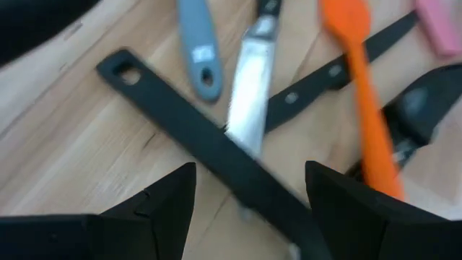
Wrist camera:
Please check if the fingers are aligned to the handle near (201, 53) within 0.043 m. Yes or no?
No.
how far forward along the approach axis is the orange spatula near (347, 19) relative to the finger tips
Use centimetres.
10.4
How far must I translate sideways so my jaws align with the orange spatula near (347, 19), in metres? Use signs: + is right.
0.079
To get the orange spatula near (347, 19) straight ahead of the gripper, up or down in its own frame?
up
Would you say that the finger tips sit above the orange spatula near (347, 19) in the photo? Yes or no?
No.
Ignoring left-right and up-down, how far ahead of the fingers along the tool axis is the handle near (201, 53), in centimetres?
5.4
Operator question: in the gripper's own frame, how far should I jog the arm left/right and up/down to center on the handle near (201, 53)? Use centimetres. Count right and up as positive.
(-3.0, 5.2)
